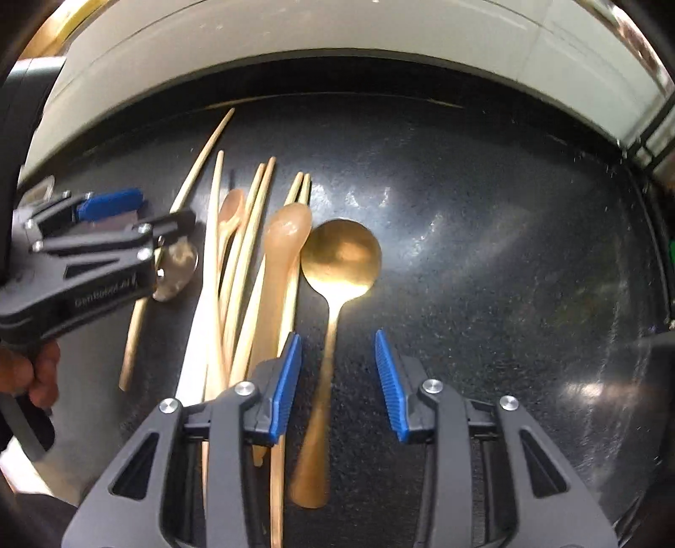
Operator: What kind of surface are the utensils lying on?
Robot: They are lying on a smooth, shiny black surface.
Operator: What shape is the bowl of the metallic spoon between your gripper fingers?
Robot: Round
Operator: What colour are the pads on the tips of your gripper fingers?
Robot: Blue
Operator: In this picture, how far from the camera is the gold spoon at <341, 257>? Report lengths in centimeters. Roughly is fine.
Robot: I'd estimate 13 centimetres.
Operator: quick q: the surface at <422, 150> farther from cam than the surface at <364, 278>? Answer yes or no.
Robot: Yes
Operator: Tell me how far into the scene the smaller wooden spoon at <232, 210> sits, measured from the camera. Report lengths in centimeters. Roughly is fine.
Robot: Its depth is about 14 centimetres.
